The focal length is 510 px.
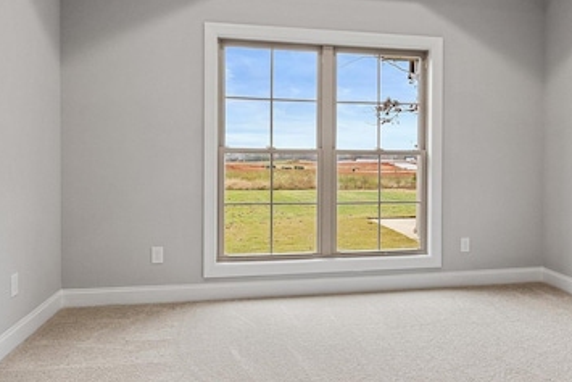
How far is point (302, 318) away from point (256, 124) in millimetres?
1518

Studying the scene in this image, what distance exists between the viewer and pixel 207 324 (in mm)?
3414

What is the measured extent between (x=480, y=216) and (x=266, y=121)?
1.97 meters

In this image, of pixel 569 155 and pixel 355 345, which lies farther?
pixel 569 155

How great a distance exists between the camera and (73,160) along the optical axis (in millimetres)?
3765

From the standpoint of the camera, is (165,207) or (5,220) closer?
(5,220)

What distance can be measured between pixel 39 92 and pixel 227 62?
52.2 inches

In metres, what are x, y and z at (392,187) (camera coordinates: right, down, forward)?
(0.91, -0.03, 4.24)

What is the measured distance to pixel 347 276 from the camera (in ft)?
13.5

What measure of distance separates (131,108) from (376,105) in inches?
75.6

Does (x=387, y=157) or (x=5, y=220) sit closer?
(x=5, y=220)

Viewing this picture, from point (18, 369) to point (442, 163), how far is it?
3146 millimetres

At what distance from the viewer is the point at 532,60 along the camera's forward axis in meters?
4.15

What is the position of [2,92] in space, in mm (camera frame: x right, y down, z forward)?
(-1496, -535, 2830)

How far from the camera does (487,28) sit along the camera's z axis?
13.4 feet

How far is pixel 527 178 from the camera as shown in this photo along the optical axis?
4213mm

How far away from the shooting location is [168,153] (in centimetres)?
384

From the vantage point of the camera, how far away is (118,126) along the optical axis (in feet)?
12.4

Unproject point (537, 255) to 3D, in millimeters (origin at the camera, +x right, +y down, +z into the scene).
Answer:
(2195, 560, 4281)

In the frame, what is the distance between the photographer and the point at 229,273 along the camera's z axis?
13.0 ft

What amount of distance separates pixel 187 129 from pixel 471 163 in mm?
2328
